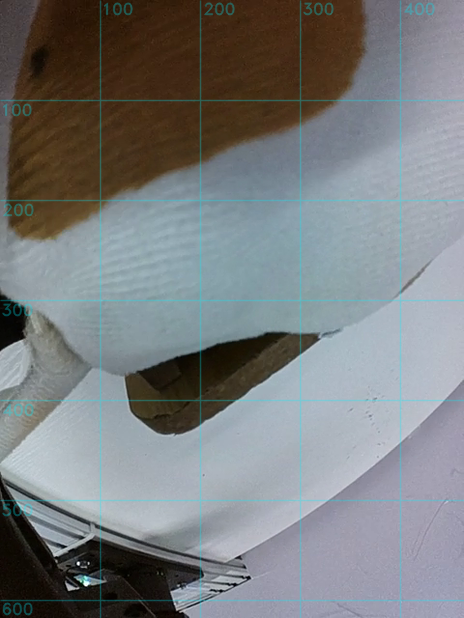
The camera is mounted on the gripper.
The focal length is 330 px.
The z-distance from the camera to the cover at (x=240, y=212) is 4.4 centimetres.
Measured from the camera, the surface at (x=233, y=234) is 4.5 centimetres away.
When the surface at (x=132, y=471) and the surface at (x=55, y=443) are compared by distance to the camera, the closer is the surface at (x=55, y=443).
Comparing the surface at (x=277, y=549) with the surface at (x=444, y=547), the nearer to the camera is the surface at (x=444, y=547).
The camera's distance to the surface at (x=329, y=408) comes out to 29.1 centimetres.
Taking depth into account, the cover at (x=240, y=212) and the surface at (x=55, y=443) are 23.4 centimetres apart.
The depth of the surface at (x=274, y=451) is 28.8 centimetres.
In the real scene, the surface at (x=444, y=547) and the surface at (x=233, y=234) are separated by 49.4 centimetres, point to point.
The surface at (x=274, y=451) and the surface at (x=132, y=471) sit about 13.1 centimetres from each other.
